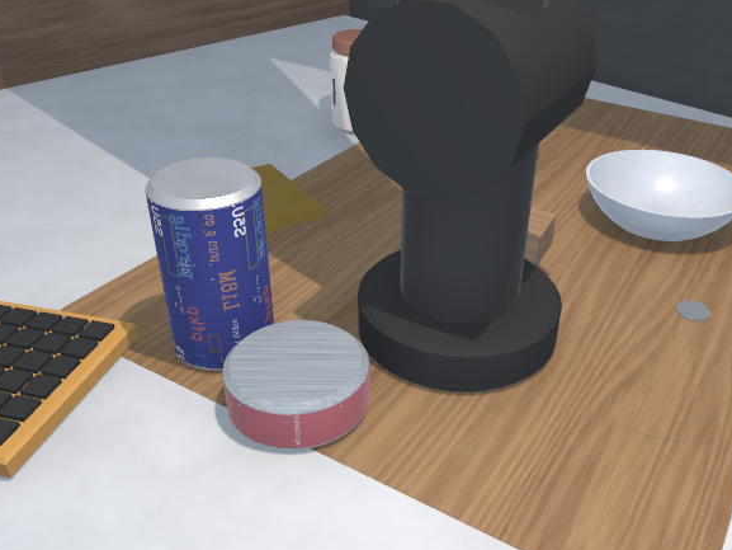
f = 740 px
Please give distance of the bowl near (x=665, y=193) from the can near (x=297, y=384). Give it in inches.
17.1

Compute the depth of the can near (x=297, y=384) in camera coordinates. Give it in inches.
16.5

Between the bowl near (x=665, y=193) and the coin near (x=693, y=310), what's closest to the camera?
coin

